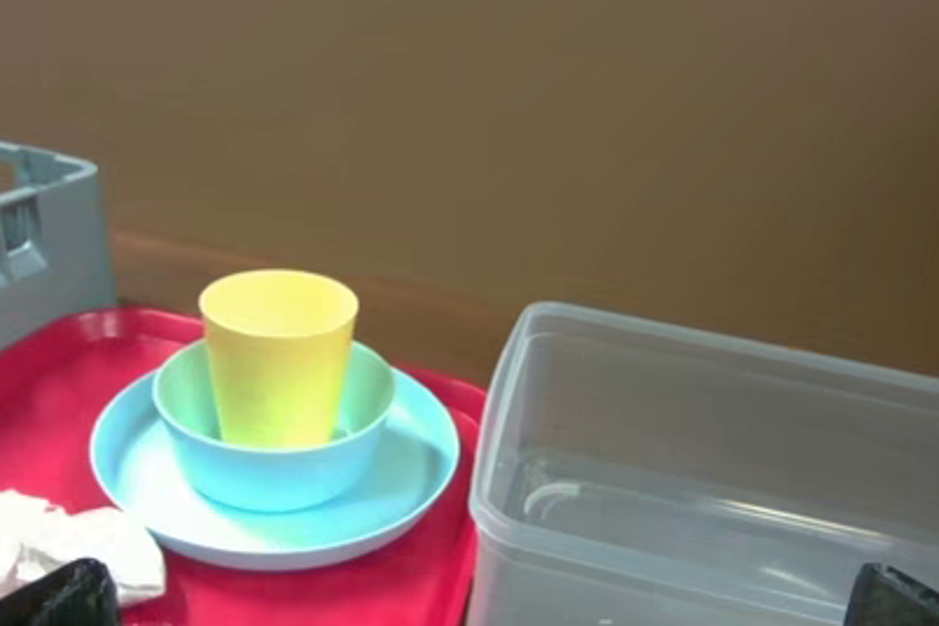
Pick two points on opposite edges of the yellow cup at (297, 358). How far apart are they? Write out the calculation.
True span ≈ 6.7 cm
Opposite edges: (206, 358), (351, 358)
Span in pixels = 351 − 206 = 145 px
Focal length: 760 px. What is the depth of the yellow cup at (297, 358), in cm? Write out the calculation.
Distance = focal length × true span / span in pixels = 760 × 6.7 / 145 = 35.1 cm
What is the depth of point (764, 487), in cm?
41.3
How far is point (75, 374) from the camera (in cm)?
45.3
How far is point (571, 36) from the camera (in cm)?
54.2
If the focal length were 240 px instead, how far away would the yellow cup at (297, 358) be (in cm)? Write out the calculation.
Distance = focal length × true span / span in pixels = 240 × 6.7 / 145 = 11.1 cm
